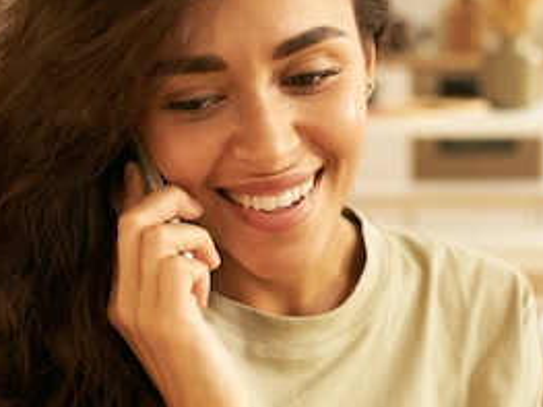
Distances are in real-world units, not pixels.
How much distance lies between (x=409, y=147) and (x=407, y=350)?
4864mm

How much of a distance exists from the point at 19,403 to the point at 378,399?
12.1 inches

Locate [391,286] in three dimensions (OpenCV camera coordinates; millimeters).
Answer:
(110, 76, 1087)

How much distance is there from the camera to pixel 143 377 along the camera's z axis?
3.31ft

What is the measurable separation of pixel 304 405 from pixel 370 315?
4.1 inches

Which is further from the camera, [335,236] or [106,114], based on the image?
[335,236]

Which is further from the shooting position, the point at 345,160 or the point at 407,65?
the point at 407,65

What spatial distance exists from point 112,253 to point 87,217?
0.04m

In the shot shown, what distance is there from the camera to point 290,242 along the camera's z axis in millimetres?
997

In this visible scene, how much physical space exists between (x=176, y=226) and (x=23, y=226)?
0.43 feet

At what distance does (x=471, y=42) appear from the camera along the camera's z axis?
6.26 m

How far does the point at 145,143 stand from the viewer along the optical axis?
98cm

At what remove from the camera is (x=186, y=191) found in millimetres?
981

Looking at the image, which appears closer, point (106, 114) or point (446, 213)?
point (106, 114)

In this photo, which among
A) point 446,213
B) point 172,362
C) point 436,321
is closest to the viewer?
point 172,362

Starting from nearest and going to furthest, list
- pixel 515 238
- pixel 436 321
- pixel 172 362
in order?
pixel 172 362 < pixel 436 321 < pixel 515 238

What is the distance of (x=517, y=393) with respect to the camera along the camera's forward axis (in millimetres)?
1048

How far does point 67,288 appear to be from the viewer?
100 centimetres

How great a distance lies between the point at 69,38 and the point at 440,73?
17.4 ft

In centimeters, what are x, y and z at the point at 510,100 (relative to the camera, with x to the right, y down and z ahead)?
(80, -35, 394)

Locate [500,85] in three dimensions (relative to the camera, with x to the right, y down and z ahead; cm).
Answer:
(77, -39, 394)

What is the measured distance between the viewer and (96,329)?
987 mm

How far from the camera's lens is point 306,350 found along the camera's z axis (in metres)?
1.04
